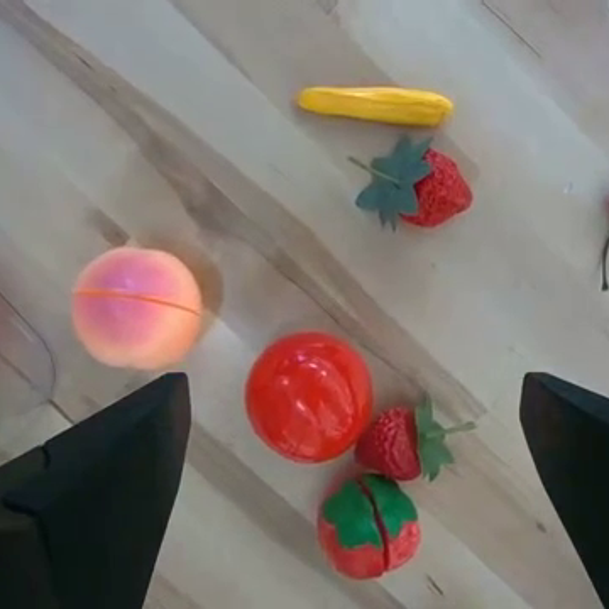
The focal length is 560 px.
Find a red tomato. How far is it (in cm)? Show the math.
Location: (307, 395)
Edges: (309, 332), (309, 462)
Span in pixels = 462 - 332 = 130 px
Physical span ~ 5.4 cm
Depth = focal length * physical span / span in pixels = 560 * 5.4 / 130 = 23.3 cm
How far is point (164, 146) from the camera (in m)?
0.248
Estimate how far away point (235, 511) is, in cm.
27.2
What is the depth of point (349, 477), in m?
0.268
